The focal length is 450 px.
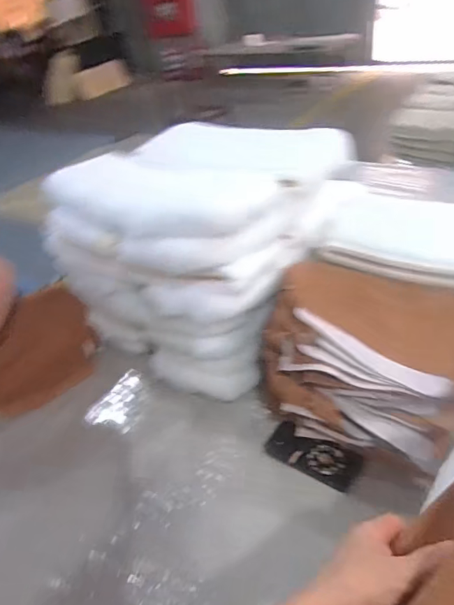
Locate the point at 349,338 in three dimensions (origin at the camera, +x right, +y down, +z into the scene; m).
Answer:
(0.201, 0.059, 0.747)

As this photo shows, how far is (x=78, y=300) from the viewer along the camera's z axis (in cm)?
103.3

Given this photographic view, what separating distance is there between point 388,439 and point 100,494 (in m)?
0.503

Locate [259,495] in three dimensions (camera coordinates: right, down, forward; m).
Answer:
(0.056, 0.334, 0.787)

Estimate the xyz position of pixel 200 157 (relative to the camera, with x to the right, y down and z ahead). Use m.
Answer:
(-0.059, -0.327, 1.026)

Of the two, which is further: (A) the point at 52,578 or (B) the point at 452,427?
(A) the point at 52,578

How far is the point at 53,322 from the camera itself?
1.022 meters

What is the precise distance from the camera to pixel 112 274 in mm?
877

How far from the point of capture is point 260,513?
761mm

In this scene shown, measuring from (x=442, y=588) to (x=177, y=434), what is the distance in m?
0.618

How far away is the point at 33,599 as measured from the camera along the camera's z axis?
68.3 cm

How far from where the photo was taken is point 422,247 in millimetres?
981

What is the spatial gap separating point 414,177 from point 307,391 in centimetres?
137.0

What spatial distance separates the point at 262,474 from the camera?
0.816m

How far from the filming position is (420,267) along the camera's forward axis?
0.902 meters

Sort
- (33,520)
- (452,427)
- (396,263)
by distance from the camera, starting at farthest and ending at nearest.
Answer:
1. (396,263)
2. (33,520)
3. (452,427)

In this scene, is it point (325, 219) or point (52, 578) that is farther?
point (325, 219)

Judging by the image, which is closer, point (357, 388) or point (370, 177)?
point (357, 388)

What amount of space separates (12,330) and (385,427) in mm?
754

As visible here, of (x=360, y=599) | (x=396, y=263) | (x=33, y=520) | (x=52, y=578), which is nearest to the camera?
(x=360, y=599)

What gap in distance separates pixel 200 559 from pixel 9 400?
1.903ft

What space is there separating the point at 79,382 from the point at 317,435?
2.025 ft

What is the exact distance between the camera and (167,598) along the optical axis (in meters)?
0.667
